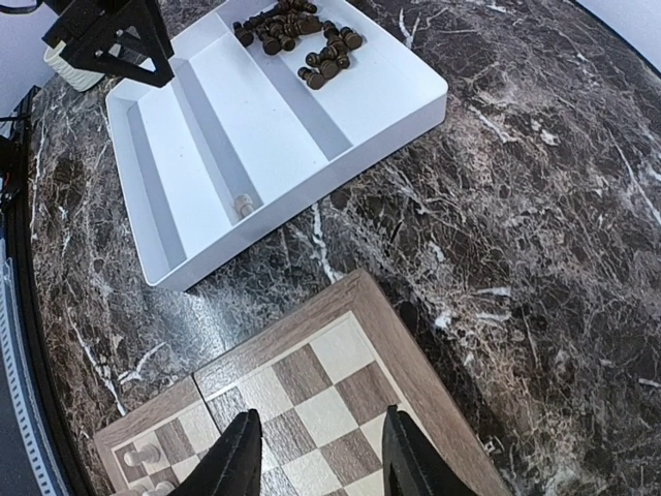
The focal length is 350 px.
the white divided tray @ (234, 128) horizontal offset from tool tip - 8.0 cm to the left
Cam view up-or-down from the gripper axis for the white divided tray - up
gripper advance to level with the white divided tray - 25.9 cm
